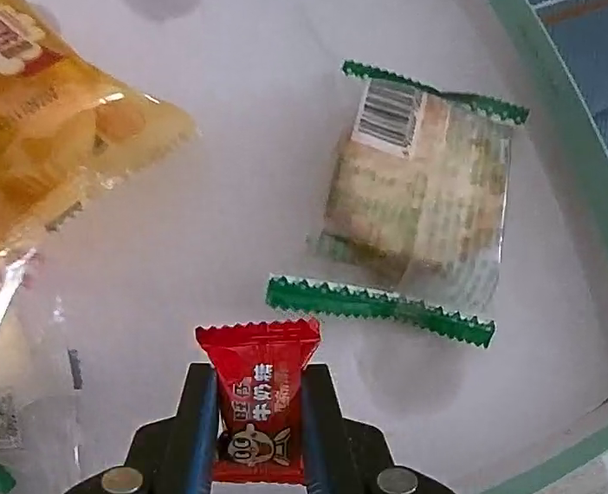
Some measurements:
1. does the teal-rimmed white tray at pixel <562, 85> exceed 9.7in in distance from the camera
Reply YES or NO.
NO
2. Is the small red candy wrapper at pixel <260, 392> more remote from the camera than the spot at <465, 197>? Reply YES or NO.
NO
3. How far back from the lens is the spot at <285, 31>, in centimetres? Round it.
17
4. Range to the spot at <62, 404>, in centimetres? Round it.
14
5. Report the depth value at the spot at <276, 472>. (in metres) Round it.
0.11
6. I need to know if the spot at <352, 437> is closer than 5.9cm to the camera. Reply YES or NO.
NO
